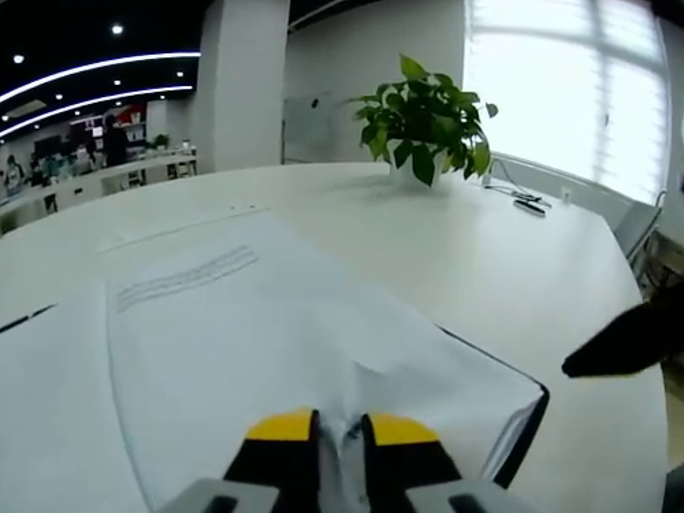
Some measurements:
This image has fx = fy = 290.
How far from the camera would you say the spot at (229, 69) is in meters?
2.09 m

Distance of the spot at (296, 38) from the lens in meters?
3.08 m

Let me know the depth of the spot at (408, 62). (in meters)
0.68 m

